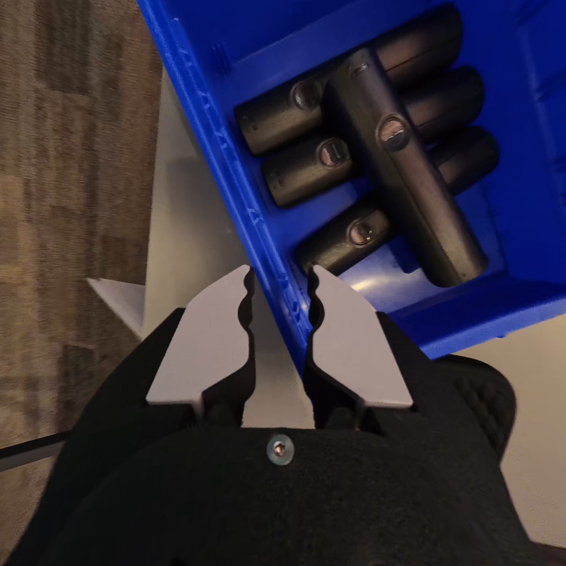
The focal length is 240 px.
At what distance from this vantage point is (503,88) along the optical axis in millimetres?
165

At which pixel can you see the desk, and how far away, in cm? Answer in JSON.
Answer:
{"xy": [189, 233], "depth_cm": 22.6}

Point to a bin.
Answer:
[269, 260]

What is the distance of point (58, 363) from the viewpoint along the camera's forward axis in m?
1.070

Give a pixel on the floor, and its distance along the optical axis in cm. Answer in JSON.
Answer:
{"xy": [61, 153], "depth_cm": 92.6}

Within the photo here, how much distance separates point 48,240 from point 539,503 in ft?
4.931

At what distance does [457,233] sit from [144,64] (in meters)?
1.202

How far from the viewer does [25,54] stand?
2.876 ft

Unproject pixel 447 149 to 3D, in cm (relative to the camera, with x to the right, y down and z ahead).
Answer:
(12.9, -10.4, 18.6)

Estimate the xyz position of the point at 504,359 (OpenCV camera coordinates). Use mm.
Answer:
(217, 75, 233)

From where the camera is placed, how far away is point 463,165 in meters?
0.183

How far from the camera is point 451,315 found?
19.7 cm

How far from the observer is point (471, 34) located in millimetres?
170

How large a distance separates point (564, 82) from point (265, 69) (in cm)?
19.9

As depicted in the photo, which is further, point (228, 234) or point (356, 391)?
point (228, 234)

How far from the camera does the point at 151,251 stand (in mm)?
230

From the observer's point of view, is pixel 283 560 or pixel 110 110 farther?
pixel 110 110

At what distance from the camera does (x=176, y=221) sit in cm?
22.5

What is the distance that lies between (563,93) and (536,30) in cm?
4.0

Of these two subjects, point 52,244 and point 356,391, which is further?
point 52,244
